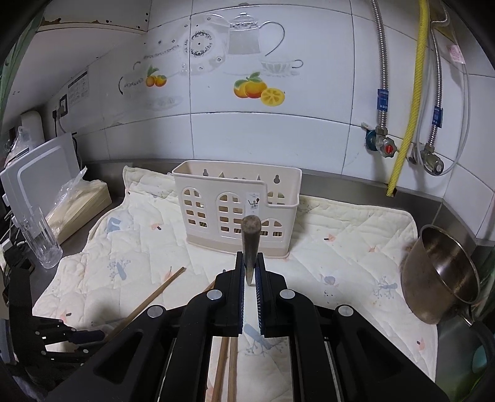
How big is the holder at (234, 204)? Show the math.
Actual size ≈ 18.6 cm
Opposite edges: (178, 202), (295, 213)
Size in the image = √((295 - 178)² + (213 - 202)²) = 118 px
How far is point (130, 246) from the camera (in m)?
0.329
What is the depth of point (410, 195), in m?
0.308
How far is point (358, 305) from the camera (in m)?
0.229
